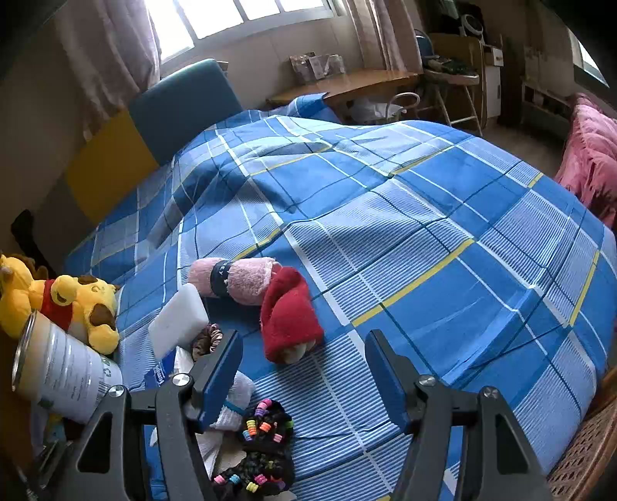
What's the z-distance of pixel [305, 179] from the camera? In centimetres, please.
37.0 cm
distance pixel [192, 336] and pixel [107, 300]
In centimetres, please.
21.5 cm
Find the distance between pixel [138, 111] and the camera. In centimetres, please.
55.9 cm
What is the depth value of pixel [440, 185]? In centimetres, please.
27.7 cm
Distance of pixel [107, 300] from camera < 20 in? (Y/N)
Y
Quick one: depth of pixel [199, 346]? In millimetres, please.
230 mm
